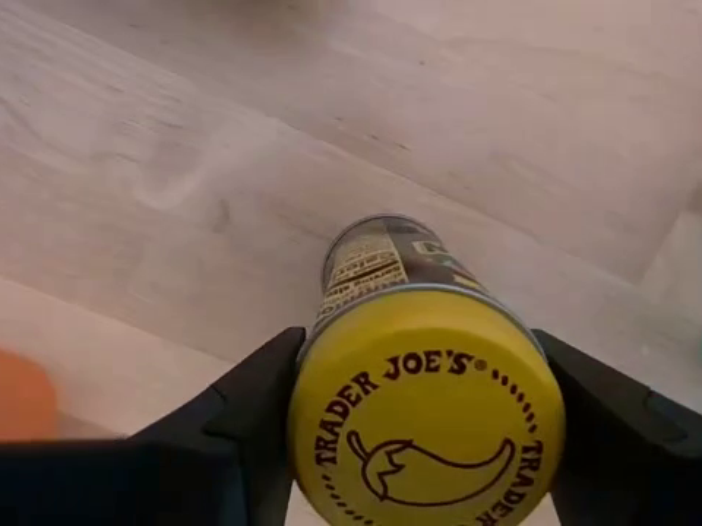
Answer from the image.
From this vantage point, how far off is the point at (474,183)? about 17.4 cm
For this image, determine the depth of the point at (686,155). about 17.2 cm
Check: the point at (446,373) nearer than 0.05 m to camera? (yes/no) no
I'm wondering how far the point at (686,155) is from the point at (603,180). about 3.3 cm
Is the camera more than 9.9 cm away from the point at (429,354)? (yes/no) no
